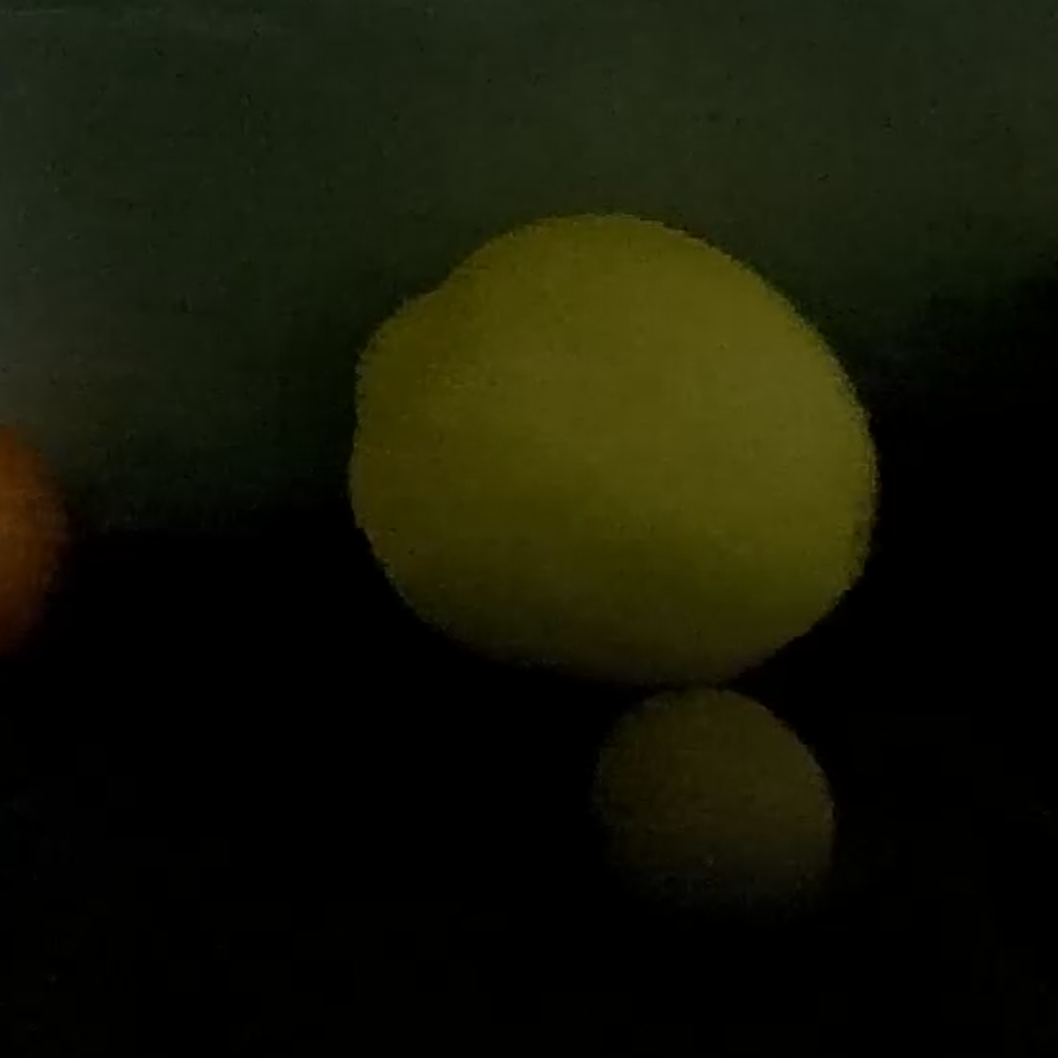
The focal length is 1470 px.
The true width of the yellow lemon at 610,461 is 63 mm.
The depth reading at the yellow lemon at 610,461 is 158 mm.
